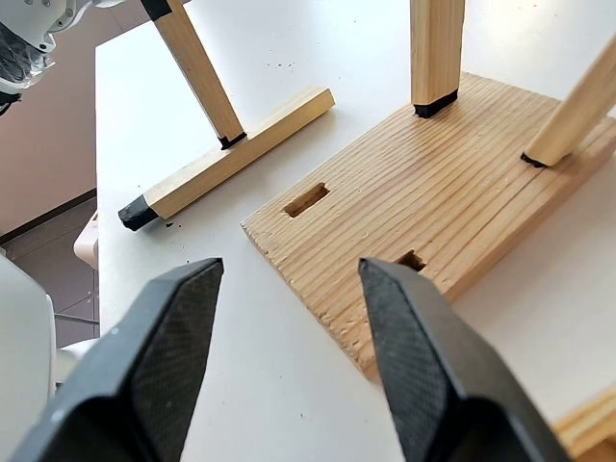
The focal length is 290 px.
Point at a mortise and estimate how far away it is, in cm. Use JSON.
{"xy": [320, 192], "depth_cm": 21.9}
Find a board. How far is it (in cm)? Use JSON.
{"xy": [437, 192], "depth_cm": 18.1}
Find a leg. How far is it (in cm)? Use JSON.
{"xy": [437, 19], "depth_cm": 18.9}
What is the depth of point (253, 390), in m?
0.17
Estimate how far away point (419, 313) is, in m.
0.07
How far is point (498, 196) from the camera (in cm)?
16.8
